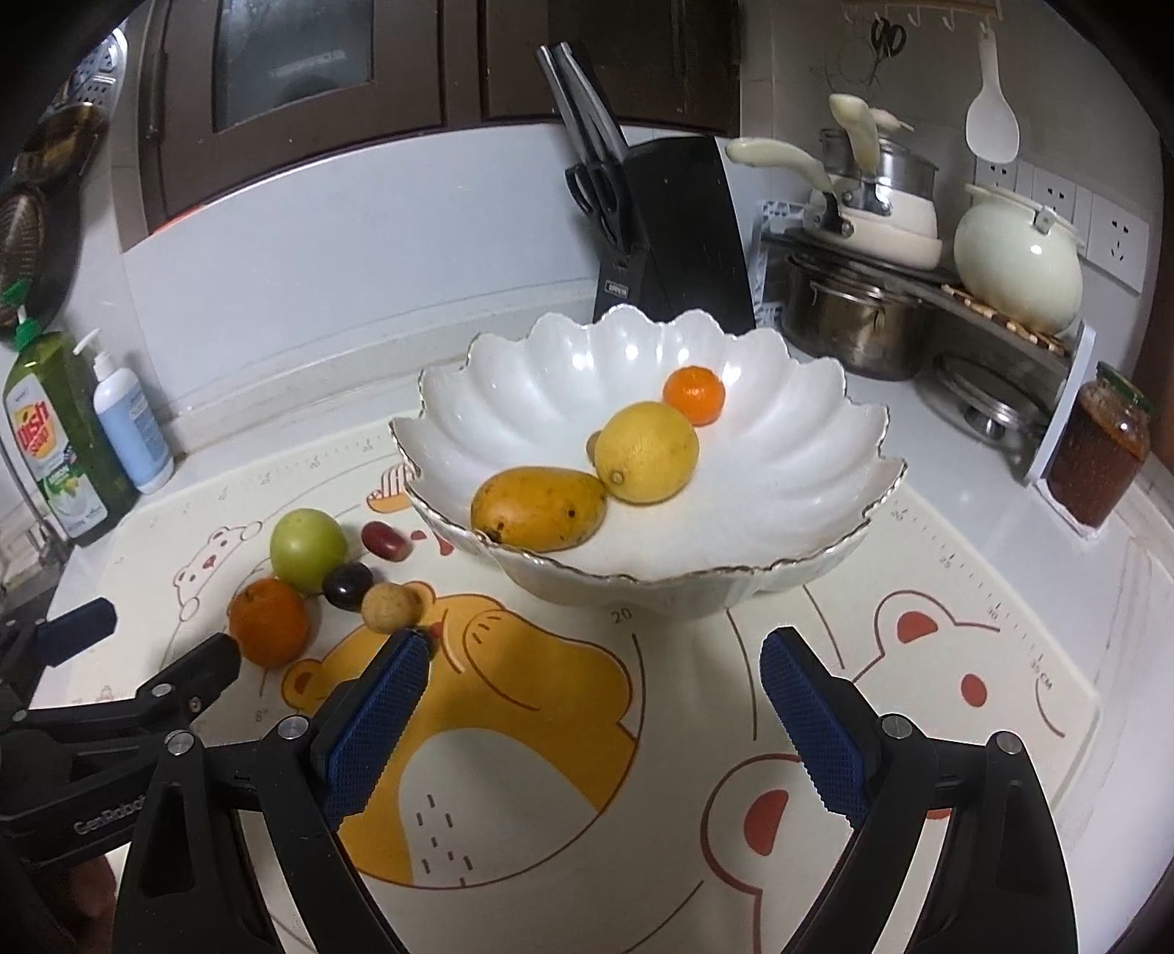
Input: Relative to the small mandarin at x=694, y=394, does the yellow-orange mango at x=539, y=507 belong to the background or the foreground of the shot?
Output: The foreground.
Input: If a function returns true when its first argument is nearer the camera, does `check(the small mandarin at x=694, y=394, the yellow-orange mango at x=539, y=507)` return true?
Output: No.
